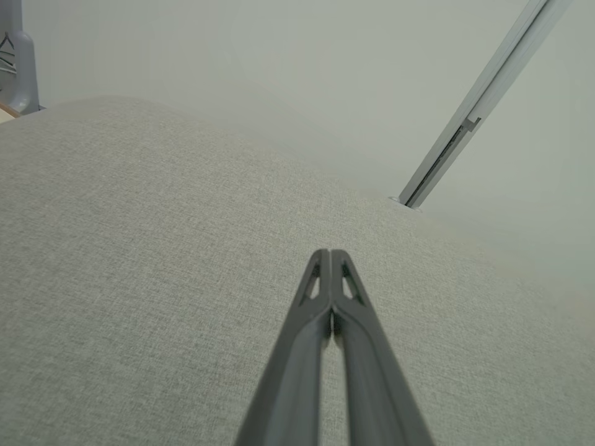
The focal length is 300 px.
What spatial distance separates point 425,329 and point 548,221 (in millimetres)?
783

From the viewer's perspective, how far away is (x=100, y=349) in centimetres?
17.2

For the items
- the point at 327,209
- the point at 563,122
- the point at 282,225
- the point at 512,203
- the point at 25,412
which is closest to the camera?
the point at 25,412

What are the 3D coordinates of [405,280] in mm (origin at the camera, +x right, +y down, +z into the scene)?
(112, 59, 298)

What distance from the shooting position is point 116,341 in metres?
0.177

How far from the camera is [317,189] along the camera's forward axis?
39.5 centimetres

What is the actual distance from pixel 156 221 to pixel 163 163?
9.3 centimetres

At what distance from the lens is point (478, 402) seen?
21.4cm

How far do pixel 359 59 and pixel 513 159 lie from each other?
45.3 cm

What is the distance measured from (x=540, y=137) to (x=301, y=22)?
2.008 feet

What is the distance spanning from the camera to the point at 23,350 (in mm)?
161

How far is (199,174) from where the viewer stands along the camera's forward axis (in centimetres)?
32.4

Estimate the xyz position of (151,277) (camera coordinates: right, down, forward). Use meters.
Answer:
(-0.096, 0.036, 0.213)

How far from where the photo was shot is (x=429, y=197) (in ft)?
2.602

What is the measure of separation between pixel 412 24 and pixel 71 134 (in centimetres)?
62.6

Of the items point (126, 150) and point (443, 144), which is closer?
point (126, 150)

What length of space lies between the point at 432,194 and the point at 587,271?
1.936ft

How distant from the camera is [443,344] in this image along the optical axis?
247 mm

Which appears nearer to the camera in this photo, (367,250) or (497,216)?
(367,250)

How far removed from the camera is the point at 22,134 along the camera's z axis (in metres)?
0.300

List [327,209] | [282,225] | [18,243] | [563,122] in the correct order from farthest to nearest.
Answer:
[563,122], [327,209], [282,225], [18,243]

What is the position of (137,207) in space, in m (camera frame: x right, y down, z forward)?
(-0.126, -0.012, 0.260)

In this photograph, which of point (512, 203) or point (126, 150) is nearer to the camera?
point (126, 150)
